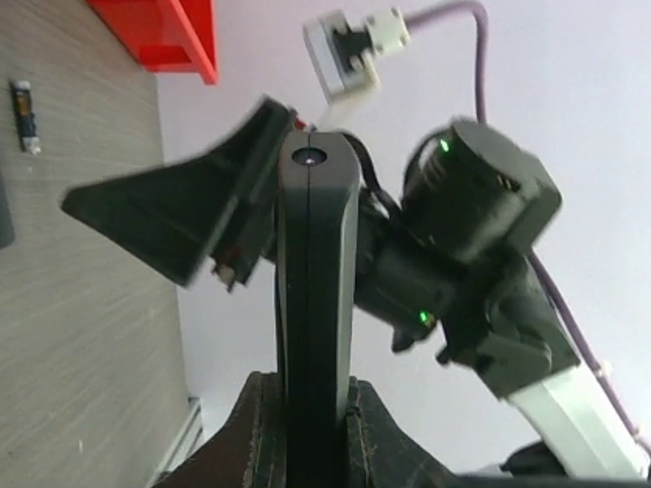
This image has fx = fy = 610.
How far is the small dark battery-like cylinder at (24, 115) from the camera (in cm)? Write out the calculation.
True size ≈ 4.2 cm
Edge pixels: (19, 82), (31, 154)
Size in pixels = √((31 - 19)² + (154 - 82)²) = 73 px
Distance from the camera = focal length · true size / size in pixels = 610 · 4.2 / 73 = 35.1 cm
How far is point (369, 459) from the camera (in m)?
0.09
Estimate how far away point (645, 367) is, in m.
0.86
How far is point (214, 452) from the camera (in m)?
0.09
